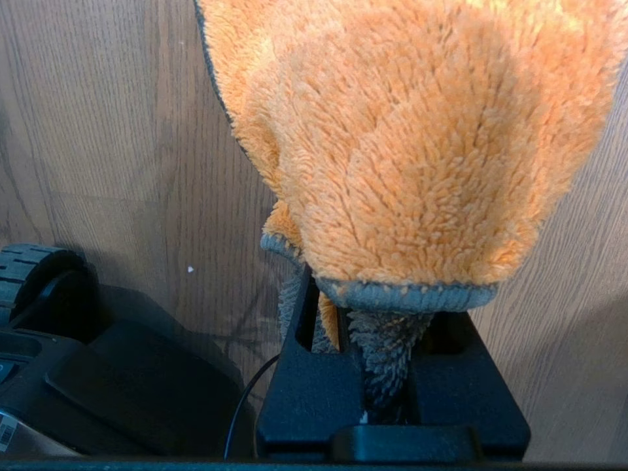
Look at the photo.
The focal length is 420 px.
Need depth of the surface at 169,18 from the camera. Give it in cm. Round it. 40 cm.
What is the distance between the camera and the surface at 47,46, in cm? Round it. About 42 cm.
Is distance camera to the surface at 567,310 smaller than 20 cm? (Y/N) N
30 cm: is the surface at 34,130 farther than that from the camera? (Y/N) Y
I'd like to know the distance between the surface at 216,228 and the surface at 169,18. Give it in cm. Round it. They're about 22 cm apart.
Looking at this photo, what's the depth of the surface at 129,432, in cm? Round it. Estimated at 34 cm.
Depth of the surface at 216,228 from the viewer, in cm? Round it. I'd estimate 49 cm.
For this image, determine the depth of the surface at 511,341. Give it in cm. Round it. Its depth is about 52 cm.
